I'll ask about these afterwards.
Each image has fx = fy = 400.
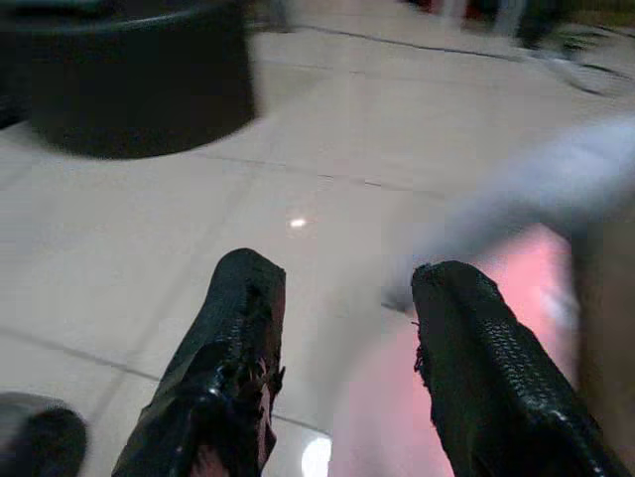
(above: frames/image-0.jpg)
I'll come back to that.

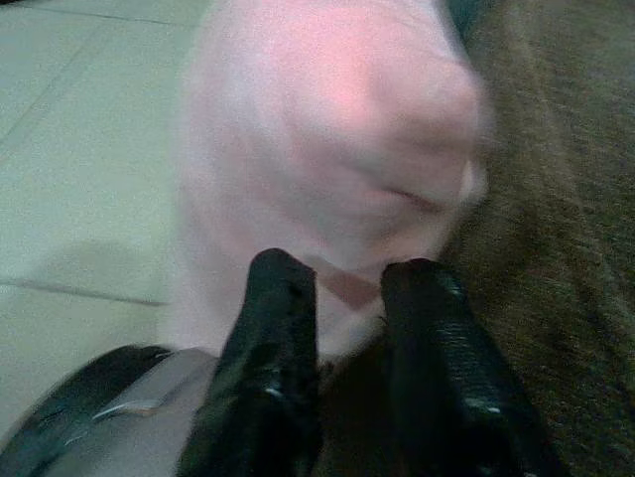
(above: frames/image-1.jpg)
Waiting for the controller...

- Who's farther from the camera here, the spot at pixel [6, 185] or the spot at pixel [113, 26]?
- My answer is the spot at pixel [113, 26].
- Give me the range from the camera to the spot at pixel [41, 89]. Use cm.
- Approximately 68.9 centimeters.
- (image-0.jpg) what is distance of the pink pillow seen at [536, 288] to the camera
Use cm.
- Close to 29.8 centimeters.
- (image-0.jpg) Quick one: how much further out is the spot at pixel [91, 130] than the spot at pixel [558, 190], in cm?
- Around 60.2 centimeters deeper.
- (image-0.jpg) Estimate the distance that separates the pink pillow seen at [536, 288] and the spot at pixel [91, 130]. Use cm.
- ~105.6 centimeters
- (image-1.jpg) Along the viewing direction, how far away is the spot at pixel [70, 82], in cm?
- I'd estimate 70.1 centimeters.
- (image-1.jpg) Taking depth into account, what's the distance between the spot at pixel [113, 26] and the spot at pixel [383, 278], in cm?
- approx 91.4 centimeters
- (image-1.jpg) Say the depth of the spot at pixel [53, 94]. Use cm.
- Around 68.3 centimeters.
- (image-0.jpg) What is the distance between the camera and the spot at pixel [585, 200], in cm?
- The spot at pixel [585, 200] sits about 39.2 centimeters away.
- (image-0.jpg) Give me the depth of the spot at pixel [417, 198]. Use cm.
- It's roughly 92.7 centimeters from the lens.
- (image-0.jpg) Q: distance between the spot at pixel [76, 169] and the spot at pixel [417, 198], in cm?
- Just about 88.1 centimeters.
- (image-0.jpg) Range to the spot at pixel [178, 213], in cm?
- The spot at pixel [178, 213] sits about 92.6 centimeters away.
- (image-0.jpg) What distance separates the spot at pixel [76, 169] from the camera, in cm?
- 105.9 centimeters or so.
